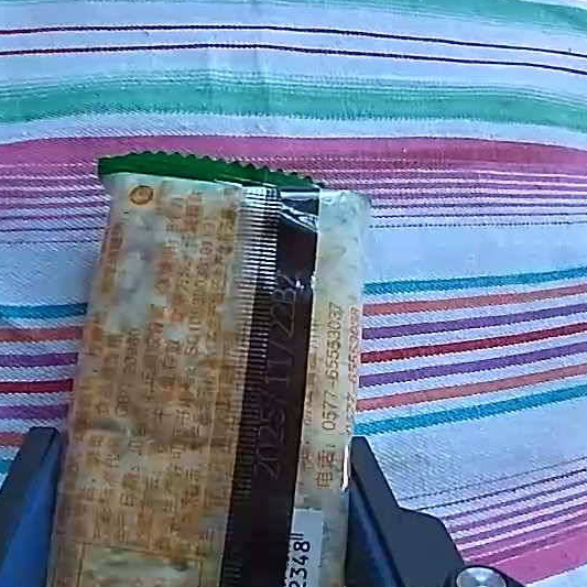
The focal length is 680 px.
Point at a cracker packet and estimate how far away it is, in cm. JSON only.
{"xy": [195, 583], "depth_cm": 9.7}
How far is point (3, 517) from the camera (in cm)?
9.0
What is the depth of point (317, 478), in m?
0.104
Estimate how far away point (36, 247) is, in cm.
13.8
